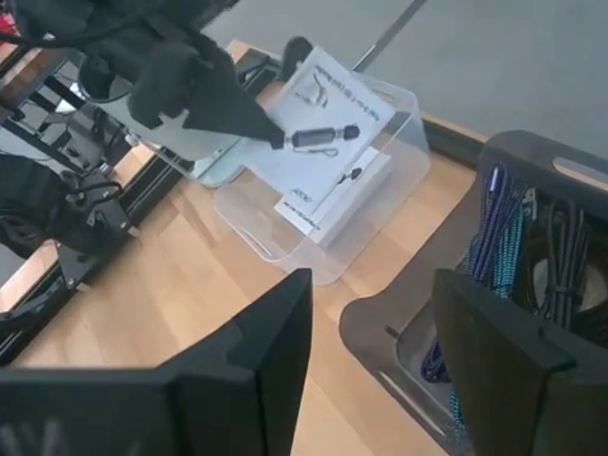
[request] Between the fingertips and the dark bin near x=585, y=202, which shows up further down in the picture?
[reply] the fingertips
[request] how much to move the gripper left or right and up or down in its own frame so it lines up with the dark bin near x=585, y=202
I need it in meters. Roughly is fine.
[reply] right 0.17 m; down 0.03 m
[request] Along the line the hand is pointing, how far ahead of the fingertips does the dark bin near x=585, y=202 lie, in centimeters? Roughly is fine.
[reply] approx. 17 cm
